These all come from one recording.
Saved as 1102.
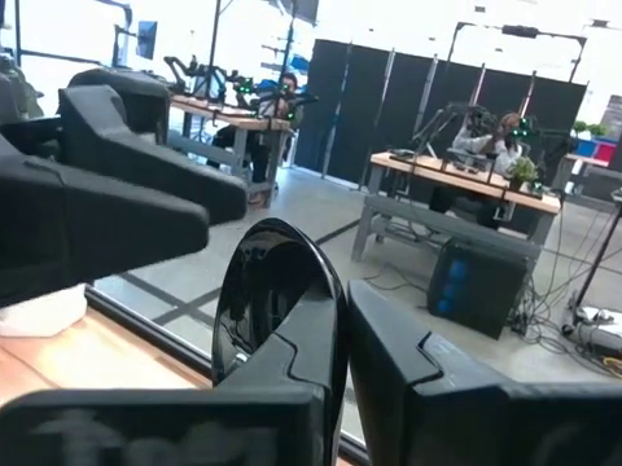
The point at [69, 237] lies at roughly 0.1 meters from the camera.
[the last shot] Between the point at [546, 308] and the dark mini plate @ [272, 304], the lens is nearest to the dark mini plate @ [272, 304].
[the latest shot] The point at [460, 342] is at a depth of 2.5 meters.
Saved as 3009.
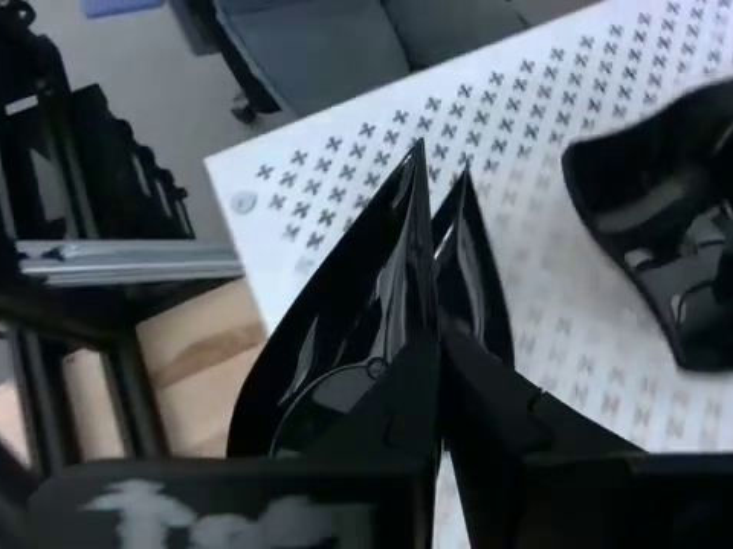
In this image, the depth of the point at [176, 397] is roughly 0.4 meters.
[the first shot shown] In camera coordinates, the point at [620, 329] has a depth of 2.7 meters.
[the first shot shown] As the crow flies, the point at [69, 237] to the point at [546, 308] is 3.4 meters.
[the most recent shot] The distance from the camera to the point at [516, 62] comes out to 0.2 meters.
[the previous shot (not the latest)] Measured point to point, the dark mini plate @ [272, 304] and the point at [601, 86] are 5.1 meters apart.
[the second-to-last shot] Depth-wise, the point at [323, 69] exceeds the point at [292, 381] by 4.8 meters.
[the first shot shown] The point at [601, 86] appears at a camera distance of 4.1 meters.
